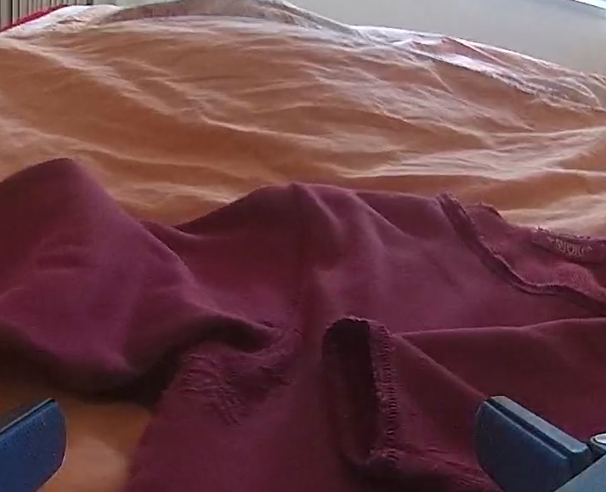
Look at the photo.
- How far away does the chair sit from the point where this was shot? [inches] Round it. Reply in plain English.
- This photo doesn't show any chair.
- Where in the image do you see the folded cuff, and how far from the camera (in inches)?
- (372, 394), 10 inches
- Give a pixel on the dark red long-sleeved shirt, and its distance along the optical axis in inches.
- (433, 310), 12 inches
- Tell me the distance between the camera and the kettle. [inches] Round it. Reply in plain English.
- No kettle in view, so I can't say.
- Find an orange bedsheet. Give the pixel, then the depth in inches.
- (178, 106), 18 inches
